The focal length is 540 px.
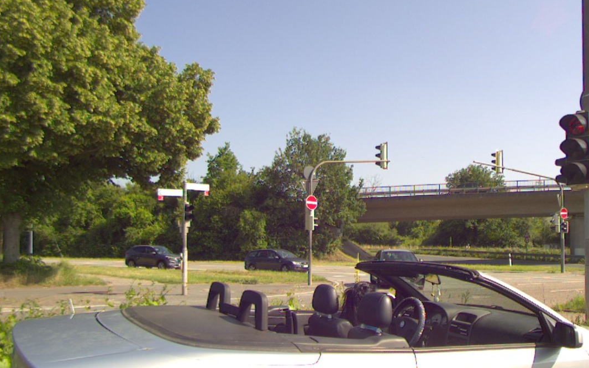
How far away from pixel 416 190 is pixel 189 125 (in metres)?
37.1

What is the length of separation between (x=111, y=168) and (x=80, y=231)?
39.5 meters

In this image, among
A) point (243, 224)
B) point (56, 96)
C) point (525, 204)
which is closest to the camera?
point (56, 96)

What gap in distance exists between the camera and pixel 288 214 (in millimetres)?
50337

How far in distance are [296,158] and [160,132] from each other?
27.6 metres

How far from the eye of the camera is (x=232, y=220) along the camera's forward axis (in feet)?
165

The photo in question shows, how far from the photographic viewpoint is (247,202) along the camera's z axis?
1993 inches

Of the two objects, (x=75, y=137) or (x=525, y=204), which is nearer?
(x=75, y=137)

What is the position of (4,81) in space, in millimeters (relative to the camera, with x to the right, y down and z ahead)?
(-8657, -2906, 17108)

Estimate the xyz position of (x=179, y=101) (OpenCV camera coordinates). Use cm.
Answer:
(-434, -295, 2119)

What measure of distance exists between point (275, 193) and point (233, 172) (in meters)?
4.81

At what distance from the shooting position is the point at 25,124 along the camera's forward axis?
1735cm

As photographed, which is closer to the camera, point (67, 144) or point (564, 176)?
point (564, 176)

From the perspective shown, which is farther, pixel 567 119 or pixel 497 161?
pixel 497 161

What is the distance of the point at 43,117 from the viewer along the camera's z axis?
17222 millimetres

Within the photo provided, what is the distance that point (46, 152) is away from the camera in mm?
18176

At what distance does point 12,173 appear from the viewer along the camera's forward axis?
21080mm

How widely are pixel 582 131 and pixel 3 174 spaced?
66.0ft

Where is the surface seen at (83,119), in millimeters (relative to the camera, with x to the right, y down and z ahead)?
(-6827, -1994, 18380)

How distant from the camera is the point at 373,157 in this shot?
2524 cm

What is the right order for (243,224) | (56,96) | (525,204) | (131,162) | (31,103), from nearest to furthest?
1. (31,103)
2. (56,96)
3. (131,162)
4. (243,224)
5. (525,204)

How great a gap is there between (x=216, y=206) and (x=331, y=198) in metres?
10.8

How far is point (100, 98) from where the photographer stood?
18520 millimetres
